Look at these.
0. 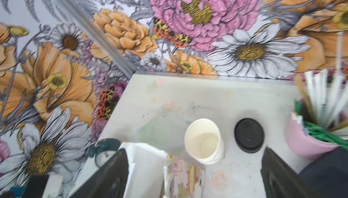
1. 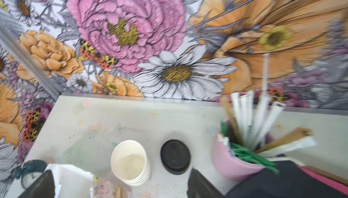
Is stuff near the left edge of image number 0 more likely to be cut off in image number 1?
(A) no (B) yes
B
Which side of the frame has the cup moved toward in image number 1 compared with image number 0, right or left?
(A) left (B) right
A
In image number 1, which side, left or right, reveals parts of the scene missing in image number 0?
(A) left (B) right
B
